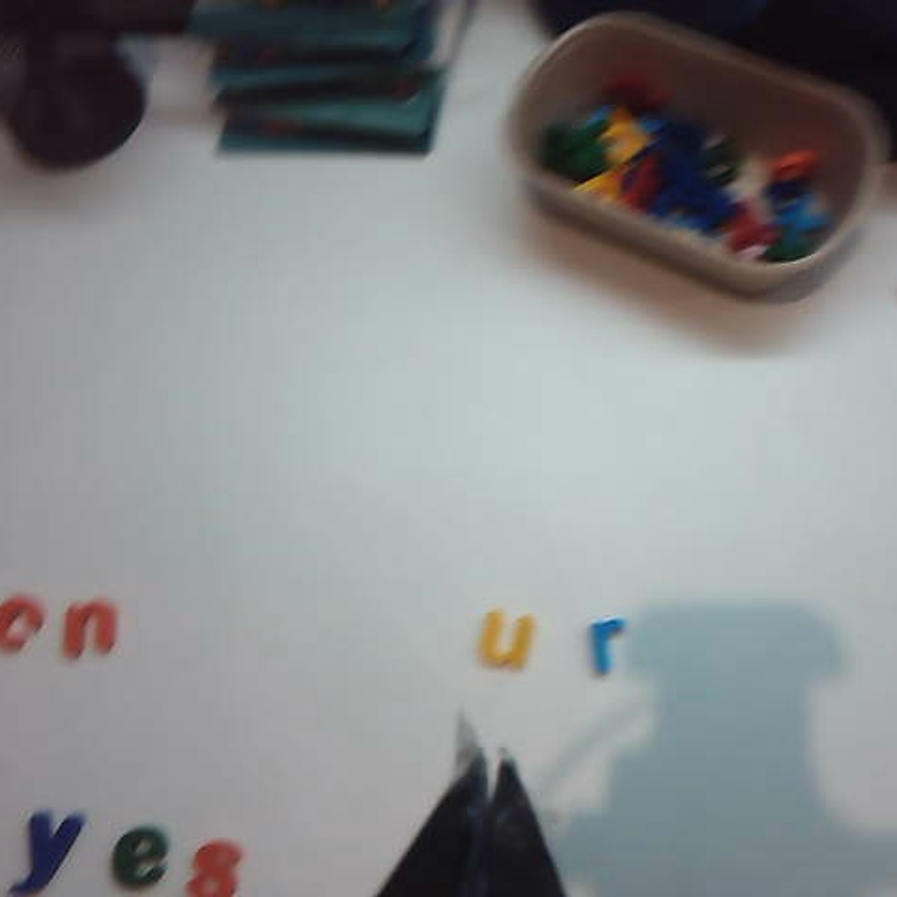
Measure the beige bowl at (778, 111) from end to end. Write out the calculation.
Physical span ≈ 18.9 cm
Edges: (520, 88), (863, 216)
Apparent span = √((863 − 520)² + (216 − 88)²) = 366 px
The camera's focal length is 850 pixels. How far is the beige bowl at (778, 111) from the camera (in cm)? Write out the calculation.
Distance from the camera = focal length × physical span ÷ apparent span = 850 × 18.9 ÷ 366 = 43.9 cm
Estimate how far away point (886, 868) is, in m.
0.35
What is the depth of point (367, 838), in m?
0.37
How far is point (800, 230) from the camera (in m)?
0.45
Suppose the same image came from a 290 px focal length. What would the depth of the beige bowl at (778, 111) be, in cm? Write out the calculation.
Distance from the camera = focal length × physical span ÷ apparent span = 290 × 18.9 ÷ 366 = 15.0 cm
